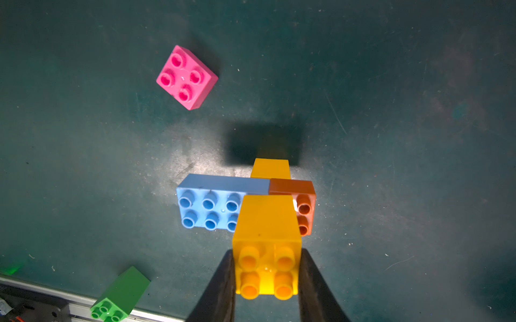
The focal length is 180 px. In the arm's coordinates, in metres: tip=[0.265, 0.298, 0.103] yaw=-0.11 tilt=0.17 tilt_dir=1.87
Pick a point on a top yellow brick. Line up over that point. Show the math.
Top yellow brick: pixel (267, 222)
Going straight down, the gripper lands at: (262, 261)
Gap right in the image: about 0.002 m
Gap up in the image: about 0.021 m
Image right, in the arm's axes = (cos(yaw), sin(yaw)) = (cos(-0.11), sin(-0.11)) = (0.994, -0.110)
Image up, in the arm's axes = (-sin(yaw), cos(yaw)) = (0.110, 0.994)
Move = gap right * image right + gap up * image up = 0.002 * (0.994, -0.110) + 0.021 * (0.110, 0.994) = (0.004, 0.021) m
Target = tip + move = (0.265, 0.298) + (0.004, 0.021) = (0.269, 0.319) m
Distance to move = sqrt(0.004^2 + 0.021^2) = 0.021 m
Lined up to begin with (within 0.02 m)? 0.021 >= 0.02, so no
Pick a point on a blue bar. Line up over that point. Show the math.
Blue bar: pixel (209, 211)
Going straight down, the gripper lands at: (262, 261)
Gap right in the image: about -0.041 m
Gap up in the image: about 0.005 m
Image right, in the arm's axes = (cos(yaw), sin(yaw)) = (cos(-0.11), sin(-0.11)) = (0.994, -0.110)
Image up, in the arm's axes = (-sin(yaw), cos(yaw)) = (0.110, 0.994)
Move = gap right * image right + gap up * image up = -0.041 * (0.994, -0.110) + 0.005 * (0.110, 0.994) = (-0.040, 0.009) m
Target = tip + move = (0.265, 0.298) + (-0.040, 0.009) = (0.225, 0.307) m
Distance to move = sqrt((-0.040)^2 + 0.009^2) = 0.041 m
Lined up to begin with (within 0.02 m)? 0.041 >= 0.02, so no
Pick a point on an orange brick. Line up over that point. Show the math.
Orange brick: pixel (304, 209)
Going straight down, the gripper lands at: (262, 261)
Gap right in the image: about 0.026 m
Gap up in the image: about 0.009 m
Image right, in the arm's axes = (cos(yaw), sin(yaw)) = (cos(-0.11), sin(-0.11)) = (0.994, -0.110)
Image up, in the arm's axes = (-sin(yaw), cos(yaw)) = (0.110, 0.994)
Move = gap right * image right + gap up * image up = 0.026 * (0.994, -0.110) + 0.009 * (0.110, 0.994) = (0.027, 0.006) m
Target = tip + move = (0.265, 0.298) + (0.027, 0.006) = (0.292, 0.304) m
Distance to move = sqrt(0.027^2 + 0.006^2) = 0.028 m
Lined up to begin with (within 0.02 m)? 0.028 >= 0.02, so no
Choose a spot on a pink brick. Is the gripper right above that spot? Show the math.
Pink brick: pixel (186, 77)
Going straight down, the gripper lands at: (262, 261)
Gap right in the image: about -0.065 m
Gap up in the image: about 0.089 m
Image right, in the arm's axes = (cos(yaw), sin(yaw)) = (cos(-0.11), sin(-0.11)) = (0.994, -0.110)
Image up, in the arm's axes = (-sin(yaw), cos(yaw)) = (0.110, 0.994)
Move = gap right * image right + gap up * image up = -0.065 * (0.994, -0.110) + 0.089 * (0.110, 0.994) = (-0.055, 0.096) m
Target = tip + move = (0.265, 0.298) + (-0.055, 0.096) = (0.210, 0.394) m
Distance to move = sqrt((-0.055)^2 + 0.096^2) = 0.111 m
Lined up (within 0.02 m)? 0.111 >= 0.02, so no
